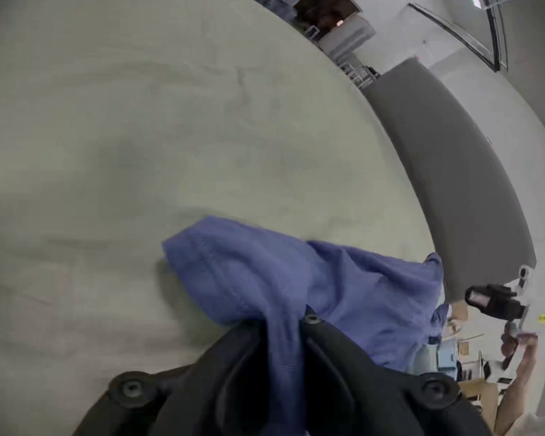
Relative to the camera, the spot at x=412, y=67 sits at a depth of thirty-six inches.
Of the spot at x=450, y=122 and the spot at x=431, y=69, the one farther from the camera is the spot at x=431, y=69.
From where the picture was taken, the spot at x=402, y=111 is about thirty-eight inches away.
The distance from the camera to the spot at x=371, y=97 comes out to forty-six inches.
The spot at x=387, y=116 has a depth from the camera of forty-two inches.
